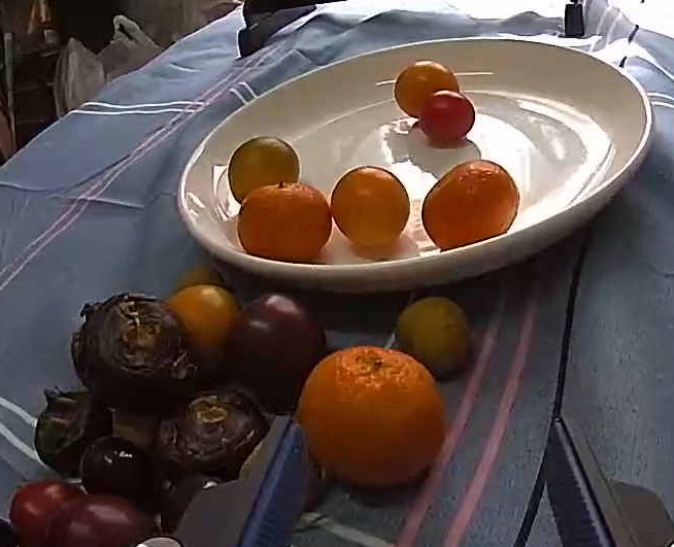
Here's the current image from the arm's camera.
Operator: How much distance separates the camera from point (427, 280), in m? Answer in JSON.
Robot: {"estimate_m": 0.244}
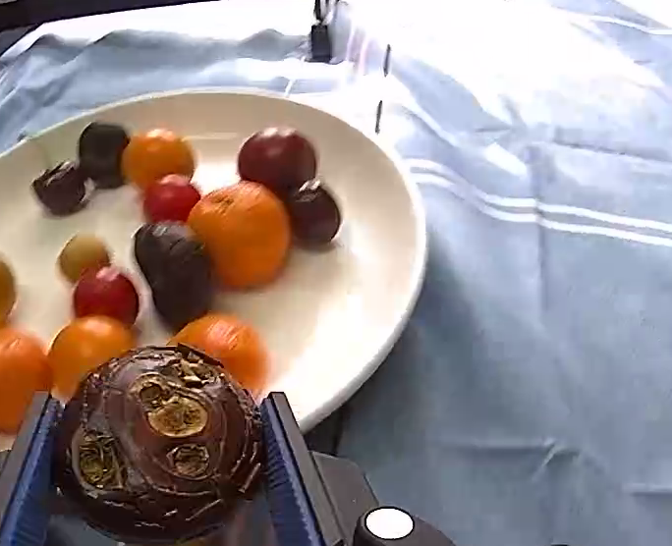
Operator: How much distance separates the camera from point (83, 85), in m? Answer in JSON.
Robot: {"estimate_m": 0.451}
